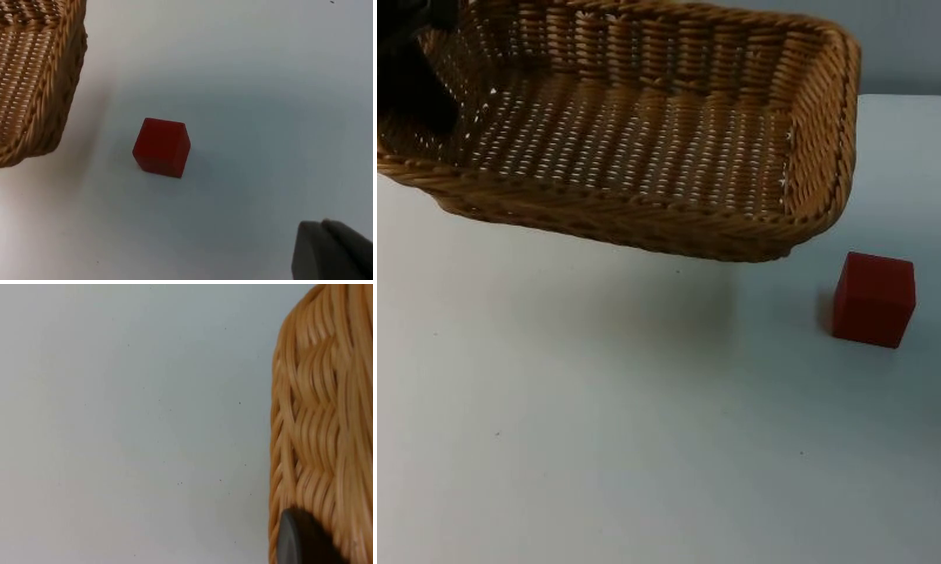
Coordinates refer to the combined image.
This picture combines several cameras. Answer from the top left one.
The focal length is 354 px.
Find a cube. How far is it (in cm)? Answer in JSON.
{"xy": [161, 147], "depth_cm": 39.3}
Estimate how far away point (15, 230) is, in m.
0.430
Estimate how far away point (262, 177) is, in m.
0.407
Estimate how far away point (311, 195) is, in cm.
38.6
